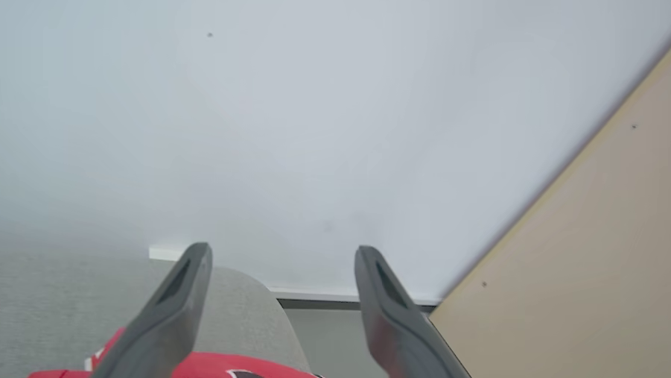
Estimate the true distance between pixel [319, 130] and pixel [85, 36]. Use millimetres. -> The distance is about 336 mm.
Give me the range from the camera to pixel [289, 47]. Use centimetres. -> 50.5 cm, roughly.
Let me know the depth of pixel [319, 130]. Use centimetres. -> Roughly 59.7 cm.
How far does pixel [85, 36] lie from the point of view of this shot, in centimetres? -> It's 42.3 cm away.
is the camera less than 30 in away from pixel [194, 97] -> yes
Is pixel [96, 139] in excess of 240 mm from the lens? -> yes
